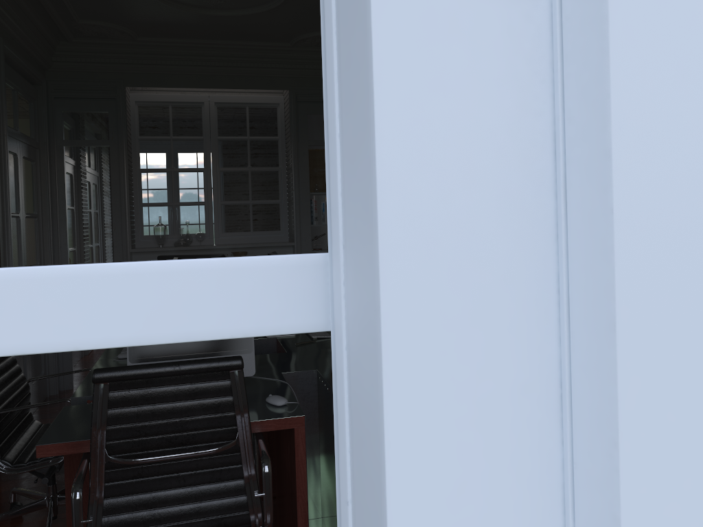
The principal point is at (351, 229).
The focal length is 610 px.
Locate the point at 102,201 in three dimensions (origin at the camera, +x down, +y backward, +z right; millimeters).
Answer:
(-382, -8249, -3377)

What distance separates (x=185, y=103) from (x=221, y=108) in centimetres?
35

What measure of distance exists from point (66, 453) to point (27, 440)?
1.08 meters

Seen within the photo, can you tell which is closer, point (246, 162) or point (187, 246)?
point (187, 246)

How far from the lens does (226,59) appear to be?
5.53m

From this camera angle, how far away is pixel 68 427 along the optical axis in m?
2.09

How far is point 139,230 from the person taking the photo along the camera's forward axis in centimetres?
578

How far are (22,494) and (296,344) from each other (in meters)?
1.50

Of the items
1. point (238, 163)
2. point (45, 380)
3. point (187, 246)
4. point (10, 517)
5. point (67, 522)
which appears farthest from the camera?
point (238, 163)

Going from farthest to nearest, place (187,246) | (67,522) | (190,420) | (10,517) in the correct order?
(187,246), (10,517), (67,522), (190,420)

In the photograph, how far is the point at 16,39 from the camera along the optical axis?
14.3 feet

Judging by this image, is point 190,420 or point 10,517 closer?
point 190,420

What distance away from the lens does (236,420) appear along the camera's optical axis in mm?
1842

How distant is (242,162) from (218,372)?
4406mm

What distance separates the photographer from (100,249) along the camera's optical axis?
814 cm

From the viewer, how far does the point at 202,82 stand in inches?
220

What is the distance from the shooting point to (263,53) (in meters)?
5.60

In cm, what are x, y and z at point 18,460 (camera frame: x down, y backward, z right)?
(99, -260, -142)

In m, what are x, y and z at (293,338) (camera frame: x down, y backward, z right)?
(0.63, -3.53, -0.34)

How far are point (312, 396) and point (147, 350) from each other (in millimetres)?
803

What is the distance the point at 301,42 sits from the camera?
5380 millimetres

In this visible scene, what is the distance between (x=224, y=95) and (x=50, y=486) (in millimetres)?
4049
